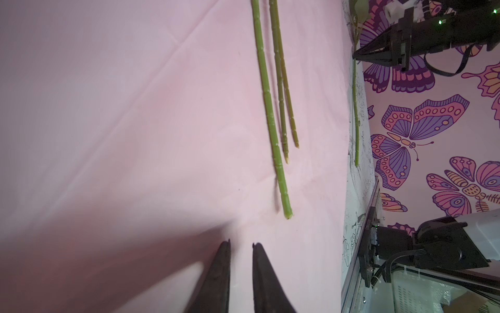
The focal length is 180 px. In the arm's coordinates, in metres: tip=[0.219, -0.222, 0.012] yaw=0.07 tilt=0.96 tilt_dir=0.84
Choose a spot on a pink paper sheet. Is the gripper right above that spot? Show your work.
Pink paper sheet: pixel (138, 175)
Spot straight below the gripper: (229, 250)
Offset right in the image ≈ -0.050 m
Offset up in the image ≈ 0.039 m
Image right, in the arm's axes = (cos(yaw), sin(yaw)) = (cos(0.07), sin(0.07)) = (0.998, 0.070)
Image up, in the arm's axes = (-sin(yaw), cos(yaw)) = (-0.070, 0.998)
Move = offset right × image right + offset up × image up = -0.050 × (0.998, 0.070) + 0.039 × (-0.070, 0.998) = (-0.053, 0.035) m
Target = tip + move = (0.219, -0.222) + (-0.053, 0.035) = (0.166, -0.187) m
Distance to move = √((-0.053)² + 0.035²) = 0.064 m
Lined up (within 0.02 m)? 0.064 ≥ 0.02, so no
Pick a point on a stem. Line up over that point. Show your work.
Stem: pixel (264, 79)
Spot straight below the gripper: (229, 250)
Offset right in the image ≈ 0.027 m
Offset up in the image ≈ 0.104 m
Image right, in the arm's axes = (cos(yaw), sin(yaw)) = (cos(0.07), sin(0.07)) = (0.998, 0.070)
Image up, in the arm's axes = (-sin(yaw), cos(yaw)) = (-0.070, 0.998)
Move = offset right × image right + offset up × image up = 0.027 × (0.998, 0.070) + 0.104 × (-0.070, 0.998) = (0.020, 0.106) m
Target = tip + move = (0.219, -0.222) + (0.020, 0.106) = (0.239, -0.116) m
Distance to move = √(0.020² + 0.106²) = 0.108 m
Lined up before moving (within 0.02 m)? 0.108 ≥ 0.02, so no
